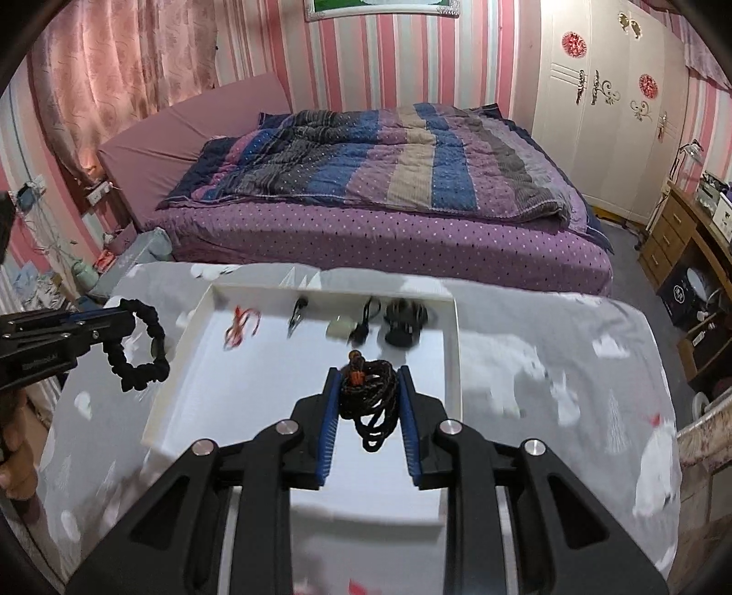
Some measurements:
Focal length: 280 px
* **the spot at (484, 214) distance from the made bed seen at (375, 183):** 0.42 m
* **d(the spot at (410, 85), the spot at (294, 392)):** 2.69 m
* **depth reading for the made bed seen at (375, 183):** 1.00 m
* **the spot at (484, 214) distance to camera:** 0.88 m
* **front-most of the spot at (410, 85), the spot at (482, 122):** The spot at (482, 122)
